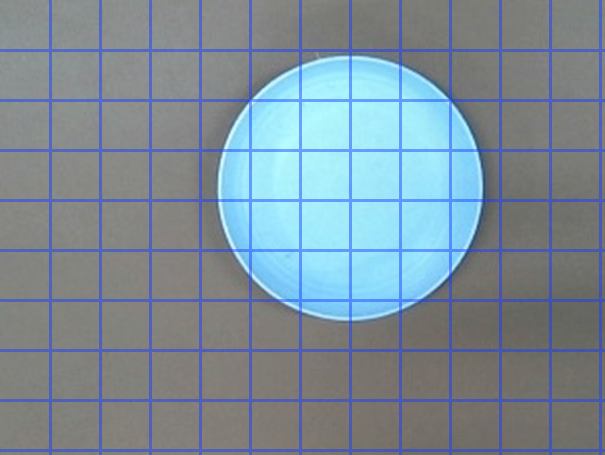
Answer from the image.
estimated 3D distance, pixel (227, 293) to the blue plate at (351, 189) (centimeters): 13.1
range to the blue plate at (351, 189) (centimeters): 60.6
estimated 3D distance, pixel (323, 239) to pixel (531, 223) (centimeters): 16.5
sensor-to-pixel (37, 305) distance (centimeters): 63.5
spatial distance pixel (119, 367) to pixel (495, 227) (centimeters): 32.7
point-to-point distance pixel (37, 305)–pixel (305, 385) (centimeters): 22.9
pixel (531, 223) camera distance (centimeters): 61.0
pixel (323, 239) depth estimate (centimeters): 61.2
